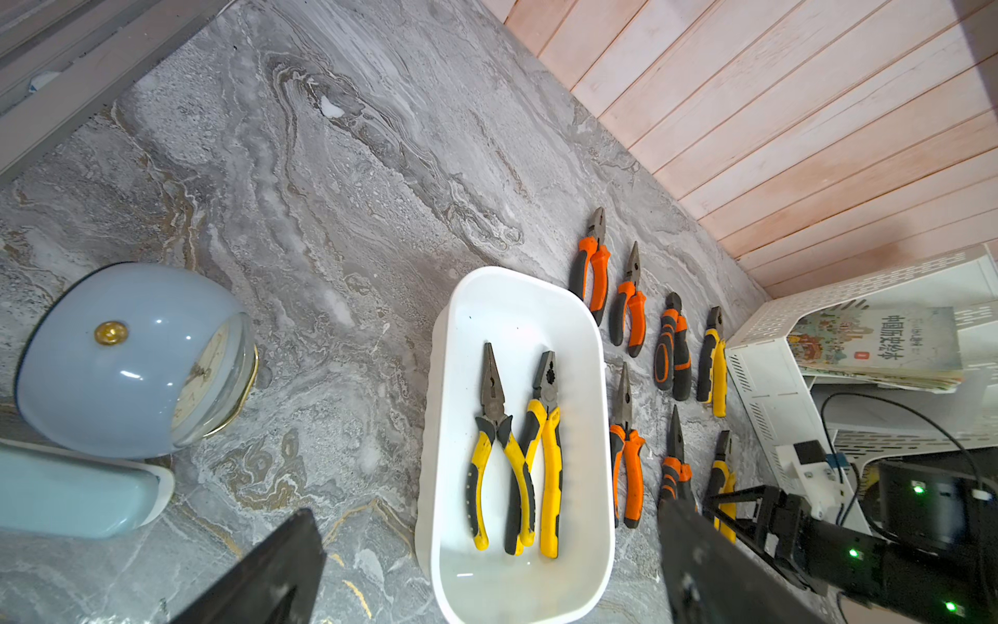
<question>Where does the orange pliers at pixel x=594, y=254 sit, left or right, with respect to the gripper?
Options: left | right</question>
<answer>right</answer>
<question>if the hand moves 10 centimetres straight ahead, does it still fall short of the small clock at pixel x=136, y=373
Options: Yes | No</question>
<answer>No</answer>
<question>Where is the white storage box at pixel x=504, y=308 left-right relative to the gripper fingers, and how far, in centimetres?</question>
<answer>right 1.4 centimetres</answer>
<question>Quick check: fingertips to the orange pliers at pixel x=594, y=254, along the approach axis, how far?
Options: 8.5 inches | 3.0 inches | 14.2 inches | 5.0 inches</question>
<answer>14.2 inches</answer>
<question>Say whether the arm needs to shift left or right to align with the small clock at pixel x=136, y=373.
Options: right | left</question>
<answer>left</answer>
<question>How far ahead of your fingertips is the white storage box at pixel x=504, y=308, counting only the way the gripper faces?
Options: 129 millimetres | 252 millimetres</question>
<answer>252 millimetres</answer>
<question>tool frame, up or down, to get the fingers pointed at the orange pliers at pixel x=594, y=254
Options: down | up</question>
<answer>down</answer>
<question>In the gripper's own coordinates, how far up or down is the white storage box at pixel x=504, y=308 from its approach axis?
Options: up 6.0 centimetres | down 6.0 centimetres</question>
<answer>down 6.0 centimetres</answer>
